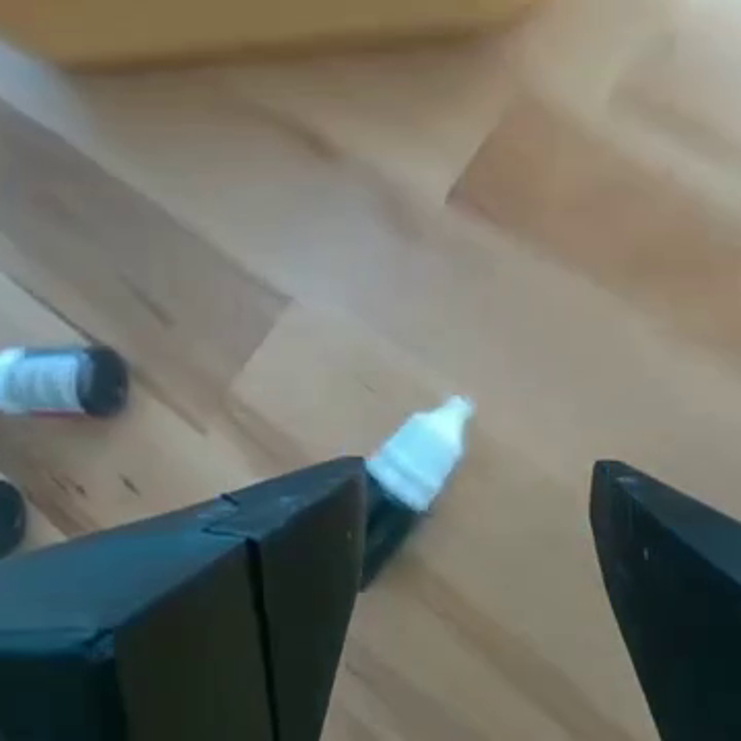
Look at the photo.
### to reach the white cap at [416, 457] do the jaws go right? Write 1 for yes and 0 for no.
0

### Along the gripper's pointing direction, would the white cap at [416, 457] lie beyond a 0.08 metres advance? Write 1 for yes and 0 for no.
0

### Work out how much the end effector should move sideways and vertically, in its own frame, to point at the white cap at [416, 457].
left 0.012 metres, then down 0.021 metres

